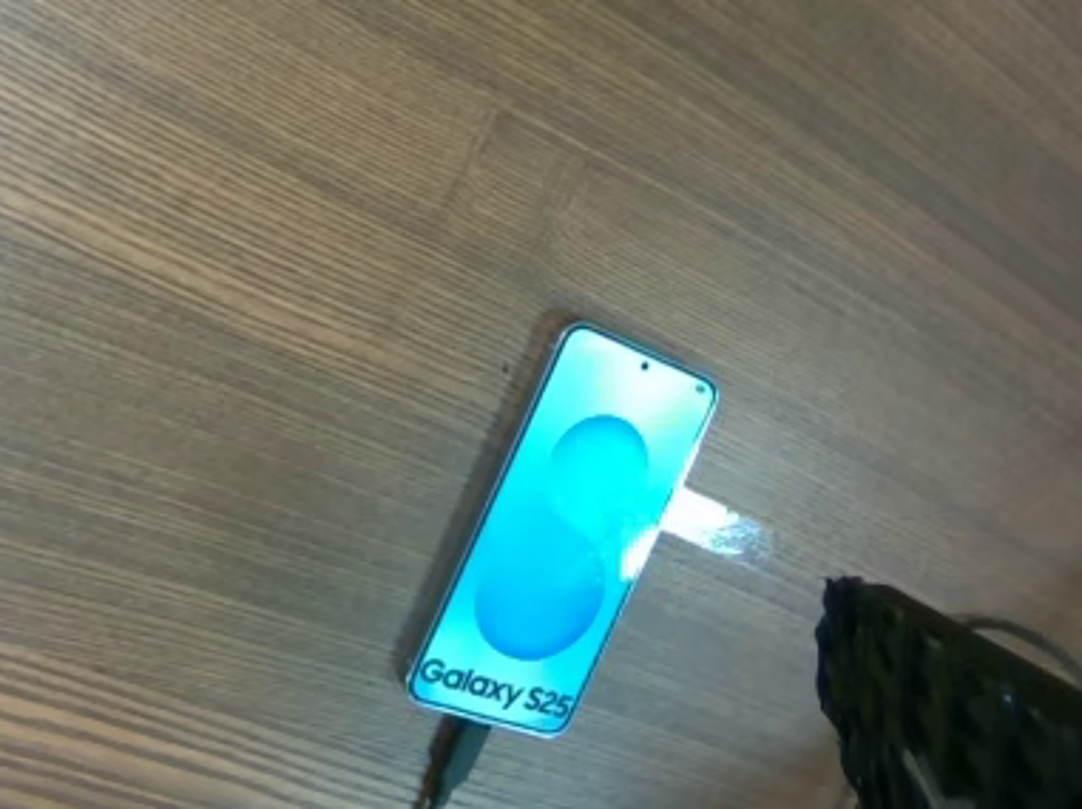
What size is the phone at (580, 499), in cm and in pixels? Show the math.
Real size ~ 14.4 cm
Edges: (483, 719), (646, 353)
Size in the image = sqrt((646 - 483)**2 + (719 - 353)**2) = 401 px
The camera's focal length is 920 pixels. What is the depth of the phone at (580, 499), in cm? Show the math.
Distance from the camera = focal length * real size / size in the image = 920 * 14.4 / 401 = 33.0 cm
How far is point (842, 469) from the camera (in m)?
0.377
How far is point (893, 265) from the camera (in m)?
0.369
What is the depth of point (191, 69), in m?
0.274
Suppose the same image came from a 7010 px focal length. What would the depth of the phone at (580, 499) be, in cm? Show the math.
Distance from the camera = focal length * real size / size in the image = 7010 * 14.4 / 401 = 251.7 cm
